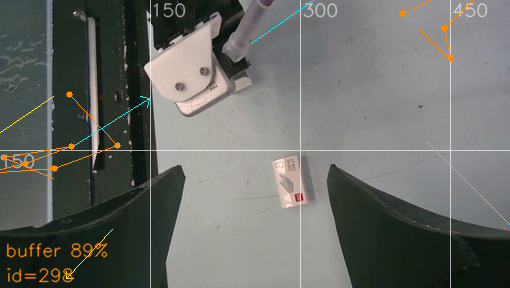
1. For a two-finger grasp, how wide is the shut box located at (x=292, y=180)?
0.031 m
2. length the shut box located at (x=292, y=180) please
0.054 m
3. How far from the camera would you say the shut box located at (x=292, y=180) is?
0.284 m
